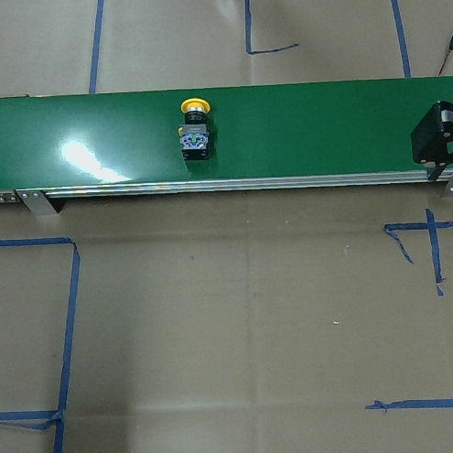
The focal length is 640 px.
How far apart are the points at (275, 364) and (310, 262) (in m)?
0.15
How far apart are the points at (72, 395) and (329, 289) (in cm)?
35.7
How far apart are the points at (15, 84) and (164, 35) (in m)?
0.25
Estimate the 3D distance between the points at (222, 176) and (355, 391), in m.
0.32
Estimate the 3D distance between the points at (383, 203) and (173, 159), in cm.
29.9
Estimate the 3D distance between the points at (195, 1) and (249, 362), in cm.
62.1
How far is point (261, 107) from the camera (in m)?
0.89
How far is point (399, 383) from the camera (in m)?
0.79
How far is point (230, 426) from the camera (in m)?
0.78
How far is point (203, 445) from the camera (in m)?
0.77
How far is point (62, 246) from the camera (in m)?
0.90
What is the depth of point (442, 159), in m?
0.55
